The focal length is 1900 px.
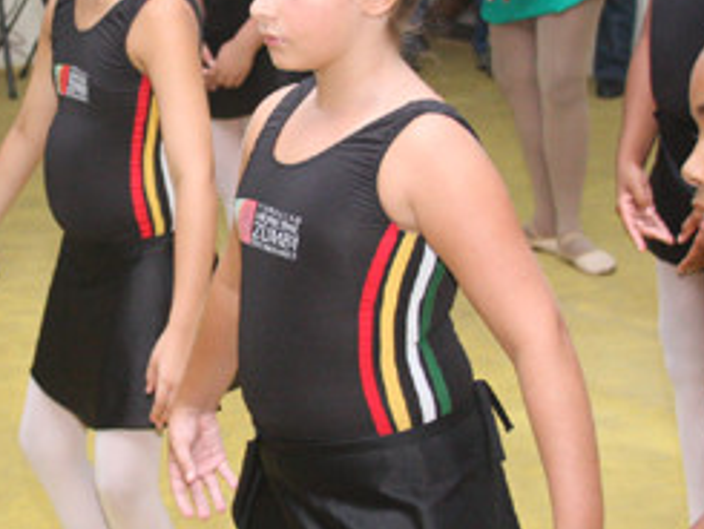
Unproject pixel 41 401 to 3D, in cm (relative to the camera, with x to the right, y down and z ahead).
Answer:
(-52, 23, 315)

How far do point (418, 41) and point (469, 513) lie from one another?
2.10ft

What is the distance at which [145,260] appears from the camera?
3052mm

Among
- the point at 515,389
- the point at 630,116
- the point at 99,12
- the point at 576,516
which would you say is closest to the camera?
the point at 576,516

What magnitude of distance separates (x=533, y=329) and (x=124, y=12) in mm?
1182

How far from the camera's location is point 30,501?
4144 millimetres

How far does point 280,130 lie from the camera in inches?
88.1

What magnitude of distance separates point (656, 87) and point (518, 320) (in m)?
1.58

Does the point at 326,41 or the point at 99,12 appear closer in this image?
the point at 326,41

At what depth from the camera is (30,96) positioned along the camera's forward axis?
3.15 metres

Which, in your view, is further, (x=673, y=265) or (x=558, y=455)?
(x=673, y=265)

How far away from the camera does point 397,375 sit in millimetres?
2137

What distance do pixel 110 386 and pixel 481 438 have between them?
956mm

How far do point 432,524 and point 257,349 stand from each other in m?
0.28

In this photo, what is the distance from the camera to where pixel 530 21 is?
5.61 m

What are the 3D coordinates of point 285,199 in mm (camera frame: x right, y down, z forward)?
(-75, -73, 2142)

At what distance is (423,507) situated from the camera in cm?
215

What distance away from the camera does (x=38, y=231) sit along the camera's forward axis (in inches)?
246

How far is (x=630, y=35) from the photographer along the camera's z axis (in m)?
7.95

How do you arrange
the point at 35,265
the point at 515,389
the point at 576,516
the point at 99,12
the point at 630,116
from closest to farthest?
1. the point at 576,516
2. the point at 99,12
3. the point at 630,116
4. the point at 515,389
5. the point at 35,265

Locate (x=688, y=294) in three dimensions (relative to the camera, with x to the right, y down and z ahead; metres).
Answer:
(0.60, 0.05, 3.46)

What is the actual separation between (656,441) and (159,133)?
177 cm

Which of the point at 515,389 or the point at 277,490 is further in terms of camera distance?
the point at 515,389
